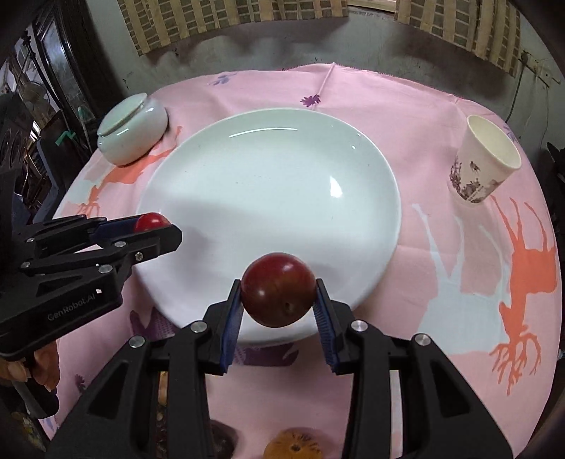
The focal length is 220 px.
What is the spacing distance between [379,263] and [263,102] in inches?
10.97

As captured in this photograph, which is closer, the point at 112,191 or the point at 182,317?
the point at 182,317

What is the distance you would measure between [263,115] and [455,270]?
272 millimetres

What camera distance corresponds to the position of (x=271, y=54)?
0.663 m

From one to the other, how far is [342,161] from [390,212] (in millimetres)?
81

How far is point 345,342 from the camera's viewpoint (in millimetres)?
69

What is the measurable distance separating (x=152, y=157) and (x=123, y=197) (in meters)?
0.077

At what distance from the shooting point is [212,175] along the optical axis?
23.8 centimetres

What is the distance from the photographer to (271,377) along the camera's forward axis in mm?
140

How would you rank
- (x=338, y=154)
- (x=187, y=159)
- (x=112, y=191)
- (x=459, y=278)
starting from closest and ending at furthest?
(x=459, y=278) → (x=338, y=154) → (x=187, y=159) → (x=112, y=191)

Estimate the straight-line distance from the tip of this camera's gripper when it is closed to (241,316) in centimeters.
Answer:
3.3

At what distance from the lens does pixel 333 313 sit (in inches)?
3.30

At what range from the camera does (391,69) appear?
1.856ft

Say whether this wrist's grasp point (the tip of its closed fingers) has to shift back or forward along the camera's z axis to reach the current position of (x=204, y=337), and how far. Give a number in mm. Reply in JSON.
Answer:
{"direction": "back", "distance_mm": 59}

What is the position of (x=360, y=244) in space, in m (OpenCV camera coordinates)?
(0.066, 0.011, 0.169)

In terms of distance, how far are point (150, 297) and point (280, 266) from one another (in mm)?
121

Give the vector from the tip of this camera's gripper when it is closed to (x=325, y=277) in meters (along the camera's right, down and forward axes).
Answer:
(0.034, 0.000, 0.037)

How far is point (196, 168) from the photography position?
24.3 cm

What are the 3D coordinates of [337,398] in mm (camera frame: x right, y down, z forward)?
(44, 127, 125)

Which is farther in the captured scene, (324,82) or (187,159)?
(324,82)

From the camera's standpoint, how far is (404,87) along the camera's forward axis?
27.6cm

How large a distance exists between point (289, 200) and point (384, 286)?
117 millimetres

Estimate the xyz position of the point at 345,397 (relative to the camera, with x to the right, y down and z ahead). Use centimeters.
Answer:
(5.0, 12.7, 12.4)

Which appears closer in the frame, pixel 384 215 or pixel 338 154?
pixel 384 215

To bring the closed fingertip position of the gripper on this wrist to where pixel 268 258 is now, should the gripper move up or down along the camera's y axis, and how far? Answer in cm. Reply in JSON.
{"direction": "up", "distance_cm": 2.3}

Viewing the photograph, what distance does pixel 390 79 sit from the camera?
29.3cm

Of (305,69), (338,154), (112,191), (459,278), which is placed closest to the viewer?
(459,278)
